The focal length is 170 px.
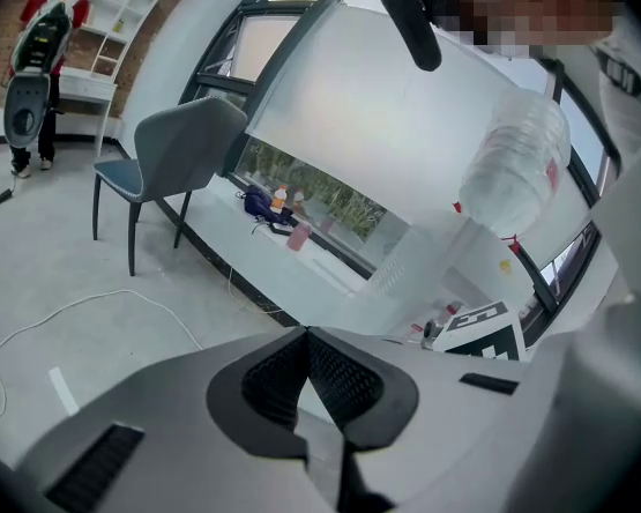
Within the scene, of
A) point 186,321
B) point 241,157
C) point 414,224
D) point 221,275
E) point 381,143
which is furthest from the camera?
point 241,157

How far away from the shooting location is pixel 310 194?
107.0 centimetres

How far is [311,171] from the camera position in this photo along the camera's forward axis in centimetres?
102.0

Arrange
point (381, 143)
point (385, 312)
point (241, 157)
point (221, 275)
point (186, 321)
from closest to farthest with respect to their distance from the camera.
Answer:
point (385, 312) → point (186, 321) → point (381, 143) → point (221, 275) → point (241, 157)

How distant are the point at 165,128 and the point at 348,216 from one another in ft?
3.142

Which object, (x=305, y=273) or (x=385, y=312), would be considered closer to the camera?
(x=385, y=312)

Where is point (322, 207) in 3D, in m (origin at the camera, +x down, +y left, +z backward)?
(-0.310, -0.016, -1.072)

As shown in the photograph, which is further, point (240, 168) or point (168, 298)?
point (240, 168)

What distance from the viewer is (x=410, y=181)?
85.3 cm

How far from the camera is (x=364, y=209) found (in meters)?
1.001

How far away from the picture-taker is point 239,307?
0.849m

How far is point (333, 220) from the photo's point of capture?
3.537ft

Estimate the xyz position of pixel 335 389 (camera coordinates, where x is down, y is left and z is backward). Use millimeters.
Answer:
(66, -8, -76)

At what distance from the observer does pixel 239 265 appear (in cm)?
88.1

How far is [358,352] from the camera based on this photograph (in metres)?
0.071

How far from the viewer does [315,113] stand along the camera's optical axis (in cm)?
86.8

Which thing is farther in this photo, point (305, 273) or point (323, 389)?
point (305, 273)

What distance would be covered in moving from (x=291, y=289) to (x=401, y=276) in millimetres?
533

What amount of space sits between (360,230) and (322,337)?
1.012m

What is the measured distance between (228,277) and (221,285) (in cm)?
7.0

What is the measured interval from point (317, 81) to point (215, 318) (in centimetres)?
147.9

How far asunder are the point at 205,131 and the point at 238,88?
978 mm

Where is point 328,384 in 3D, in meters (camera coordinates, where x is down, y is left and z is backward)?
(0.066, -0.005, -0.081)
